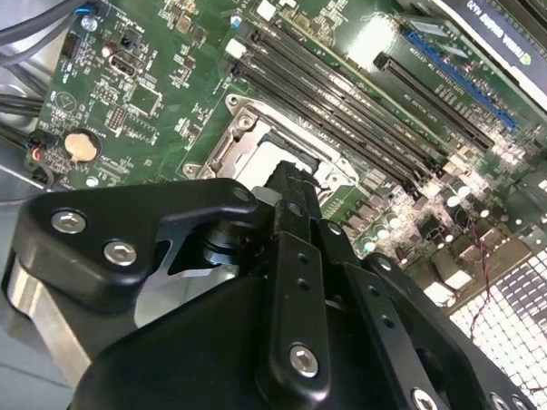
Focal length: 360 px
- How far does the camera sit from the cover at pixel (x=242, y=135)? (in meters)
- It's 0.221 m away.
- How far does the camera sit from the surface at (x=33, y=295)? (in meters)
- It's 0.070 m away.
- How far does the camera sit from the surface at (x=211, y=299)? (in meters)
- It's 0.076 m away.
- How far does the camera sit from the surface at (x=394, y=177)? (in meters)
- It's 0.240 m away.
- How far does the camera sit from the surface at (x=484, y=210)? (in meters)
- It's 0.245 m away.
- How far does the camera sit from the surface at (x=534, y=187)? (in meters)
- It's 0.234 m away.
